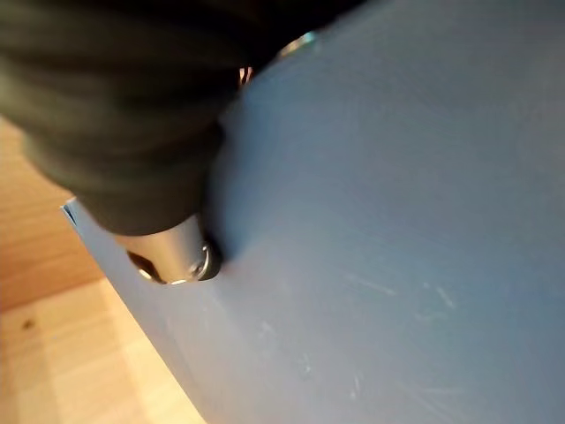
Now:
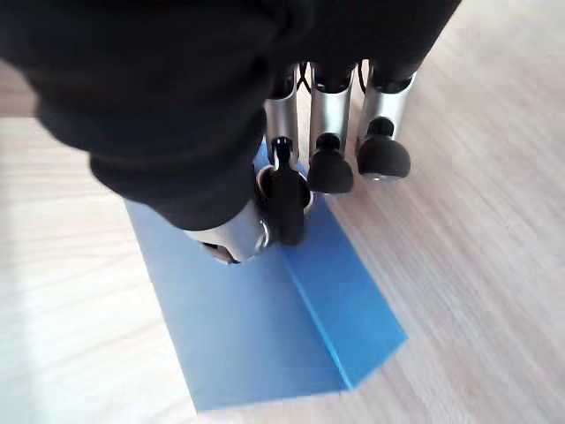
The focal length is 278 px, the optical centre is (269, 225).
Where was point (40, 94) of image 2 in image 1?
on the gripper
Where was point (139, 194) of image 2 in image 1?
on the gripper
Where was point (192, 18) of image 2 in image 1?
on the gripper
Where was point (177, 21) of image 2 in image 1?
on the gripper
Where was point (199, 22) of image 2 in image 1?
on the gripper
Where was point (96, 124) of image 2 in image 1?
on the gripper
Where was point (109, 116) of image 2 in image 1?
on the gripper
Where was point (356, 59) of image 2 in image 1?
moved
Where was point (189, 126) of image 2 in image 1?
on the gripper
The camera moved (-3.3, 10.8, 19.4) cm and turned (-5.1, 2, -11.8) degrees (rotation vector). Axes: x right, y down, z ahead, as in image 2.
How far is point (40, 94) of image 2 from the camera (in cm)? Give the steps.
Match in image 1: it moves with the camera, so can't triangulate
Depth ≈ 4.7 cm
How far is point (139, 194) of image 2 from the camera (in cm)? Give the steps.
Match in image 1: it moves with the camera, so can't triangulate
Depth ≈ 6.1 cm
